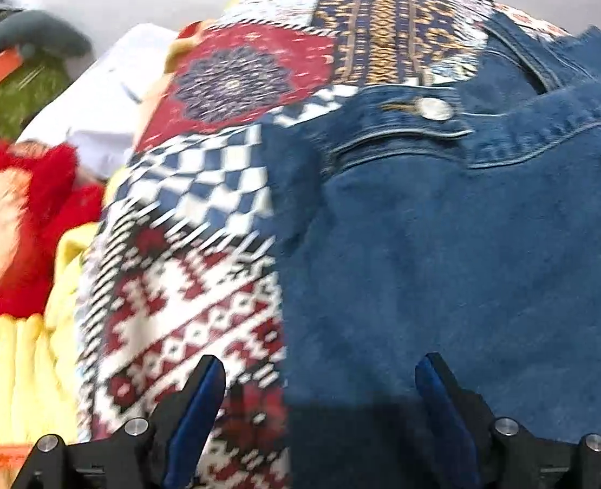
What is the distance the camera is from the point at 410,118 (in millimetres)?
140

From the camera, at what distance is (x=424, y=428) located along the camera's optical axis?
0.342ft

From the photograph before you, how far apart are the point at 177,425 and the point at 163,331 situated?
0.085 meters

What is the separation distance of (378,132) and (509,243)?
76 mm

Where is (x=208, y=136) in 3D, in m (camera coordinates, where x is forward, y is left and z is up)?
(0.213, 0.063, 0.074)

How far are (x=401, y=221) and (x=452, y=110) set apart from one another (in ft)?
0.217

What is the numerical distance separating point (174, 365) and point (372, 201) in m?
0.119

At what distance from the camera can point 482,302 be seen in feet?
0.398

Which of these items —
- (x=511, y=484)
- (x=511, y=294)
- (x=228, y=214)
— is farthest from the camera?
(x=228, y=214)

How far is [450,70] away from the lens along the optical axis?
0.221 m

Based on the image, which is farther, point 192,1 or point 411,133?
point 192,1

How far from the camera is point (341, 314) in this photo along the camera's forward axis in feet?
0.424

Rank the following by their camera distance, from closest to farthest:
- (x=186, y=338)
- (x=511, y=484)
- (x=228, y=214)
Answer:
(x=511, y=484) → (x=186, y=338) → (x=228, y=214)

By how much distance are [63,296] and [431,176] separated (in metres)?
0.280

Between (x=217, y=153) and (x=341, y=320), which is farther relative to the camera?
(x=217, y=153)

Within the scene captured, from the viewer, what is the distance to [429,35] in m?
0.316

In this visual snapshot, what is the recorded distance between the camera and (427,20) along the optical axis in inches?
12.90

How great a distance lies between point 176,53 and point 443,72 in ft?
1.027

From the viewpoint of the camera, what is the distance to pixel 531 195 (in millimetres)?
128

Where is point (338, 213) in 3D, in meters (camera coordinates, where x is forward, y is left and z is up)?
(0.144, -0.016, 0.014)

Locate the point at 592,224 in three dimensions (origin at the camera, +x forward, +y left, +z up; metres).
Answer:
(0.112, -0.137, 0.014)

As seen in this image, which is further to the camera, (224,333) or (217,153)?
(217,153)

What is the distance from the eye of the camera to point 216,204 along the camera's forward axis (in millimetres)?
179
